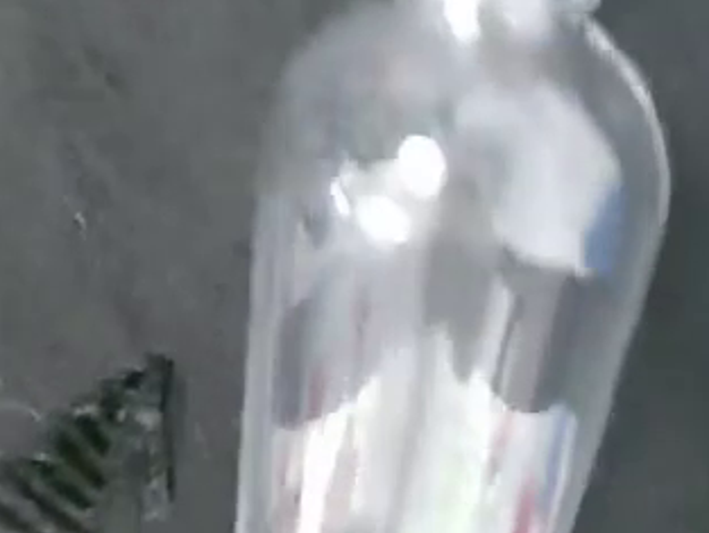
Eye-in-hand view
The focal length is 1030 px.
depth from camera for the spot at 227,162 ~131 millimetres
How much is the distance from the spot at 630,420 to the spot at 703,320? ~18 millimetres
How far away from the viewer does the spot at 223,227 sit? ~137 millimetres
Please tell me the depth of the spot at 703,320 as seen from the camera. ~138 millimetres
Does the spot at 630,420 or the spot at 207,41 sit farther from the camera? the spot at 630,420
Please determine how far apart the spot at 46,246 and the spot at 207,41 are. ~38 millimetres
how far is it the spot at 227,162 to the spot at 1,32 ~33 millimetres
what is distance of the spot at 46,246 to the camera ~140 millimetres
